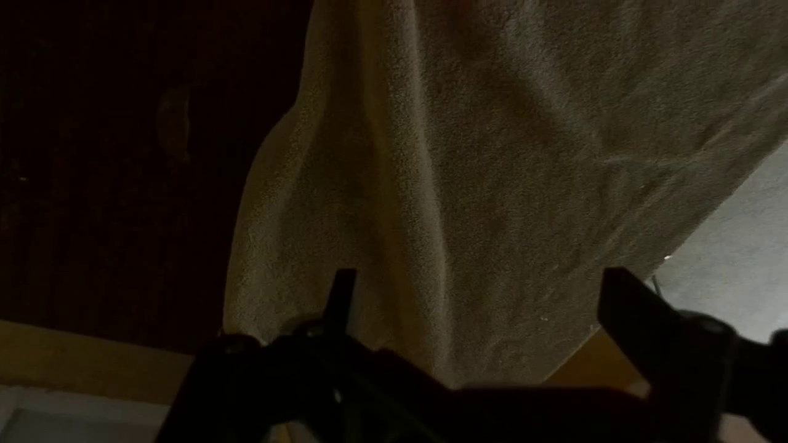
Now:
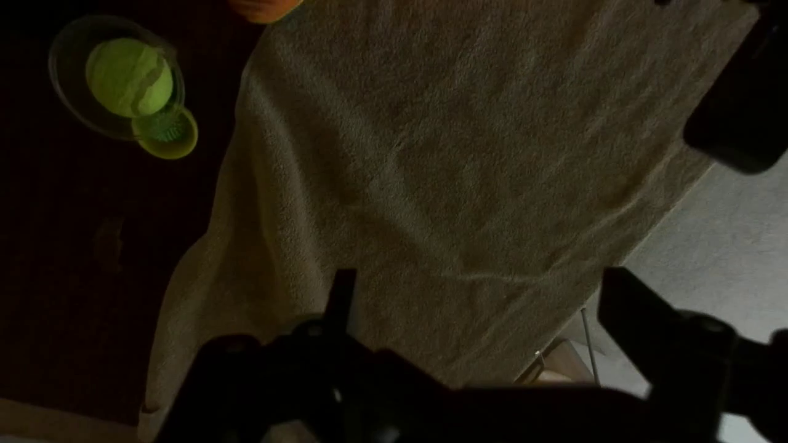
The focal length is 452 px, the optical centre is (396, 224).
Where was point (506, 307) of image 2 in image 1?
[642, 200]
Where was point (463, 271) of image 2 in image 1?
[599, 153]
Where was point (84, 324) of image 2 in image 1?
[148, 234]
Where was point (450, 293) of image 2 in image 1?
[580, 183]
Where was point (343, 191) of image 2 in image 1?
[469, 39]
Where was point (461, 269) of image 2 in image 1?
[598, 150]
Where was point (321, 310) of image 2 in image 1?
[428, 210]
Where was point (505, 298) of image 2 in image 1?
[642, 189]
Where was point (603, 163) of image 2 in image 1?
out of view
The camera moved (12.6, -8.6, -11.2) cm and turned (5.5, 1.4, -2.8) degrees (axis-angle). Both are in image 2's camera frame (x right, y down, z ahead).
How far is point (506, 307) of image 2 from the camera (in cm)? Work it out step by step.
In image 1: (642, 200)
Lens distortion: small
Corrected for the turn = (642, 200) rotated by (-5.5, -1.4, 2.8) degrees = (628, 255)
Parallax in x = 628 - 506 = 122 px
Pixels from centre = 628 - 396 = 232 px
Depth = (focal length * move right - pixels from centre * move ahead) / parallax = (452 * 12.6 - 232 * (-11.2)) / 122 = (5695.2 - (-2598.4)) / 122 = 8293.6 / 122 = 68.0 cm
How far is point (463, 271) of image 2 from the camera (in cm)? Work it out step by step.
In image 1: (599, 153)
Lens distortion: small
Corrected for the turn = (599, 153) rotated by (-5.5, -1.4, 2.8) degrees = (586, 207)
Parallax in x = 586 - 463 = 123 px
Pixels from centre = 586 - 396 = 190 px
Depth = (focal length * move right - pixels from centre * move ahead) / parallax = (452 * 12.6 - 190 * (-11.2)) / 123 = (5695.2 - (-2128)) / 123 = 7823.2 / 123 = 63.6 cm
